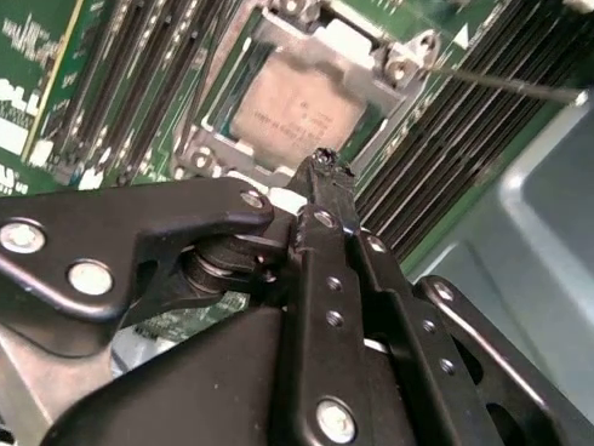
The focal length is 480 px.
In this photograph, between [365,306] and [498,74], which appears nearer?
[365,306]

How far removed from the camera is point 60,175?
0.178 m

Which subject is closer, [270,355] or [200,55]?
[270,355]

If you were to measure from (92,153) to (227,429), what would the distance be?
153 mm

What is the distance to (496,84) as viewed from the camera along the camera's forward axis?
186mm

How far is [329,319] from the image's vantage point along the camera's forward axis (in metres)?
0.085

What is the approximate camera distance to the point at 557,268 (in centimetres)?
16.7

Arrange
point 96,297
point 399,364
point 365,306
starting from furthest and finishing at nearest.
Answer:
point 365,306 → point 399,364 → point 96,297

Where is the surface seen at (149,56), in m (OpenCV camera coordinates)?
(-0.054, -0.061, 0.172)

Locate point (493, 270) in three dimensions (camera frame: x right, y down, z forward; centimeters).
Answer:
(7.8, 1.9, 19.1)

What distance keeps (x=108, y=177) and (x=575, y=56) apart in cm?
18.5

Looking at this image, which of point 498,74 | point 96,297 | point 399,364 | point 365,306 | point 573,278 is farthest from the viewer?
point 498,74

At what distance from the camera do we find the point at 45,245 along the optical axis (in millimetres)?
69

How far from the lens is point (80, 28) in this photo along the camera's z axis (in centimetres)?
14.4

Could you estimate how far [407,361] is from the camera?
8.7 centimetres

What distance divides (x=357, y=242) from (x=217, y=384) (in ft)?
0.216

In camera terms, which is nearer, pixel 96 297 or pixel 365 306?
pixel 96 297

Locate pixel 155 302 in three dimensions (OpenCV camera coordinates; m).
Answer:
(-0.030, 0.017, 0.101)

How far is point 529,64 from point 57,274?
0.596 feet

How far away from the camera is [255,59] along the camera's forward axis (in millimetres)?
174

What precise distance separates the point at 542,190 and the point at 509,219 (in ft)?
0.055

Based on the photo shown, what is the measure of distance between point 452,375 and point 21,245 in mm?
73

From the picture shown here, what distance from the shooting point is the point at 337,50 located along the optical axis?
169 mm
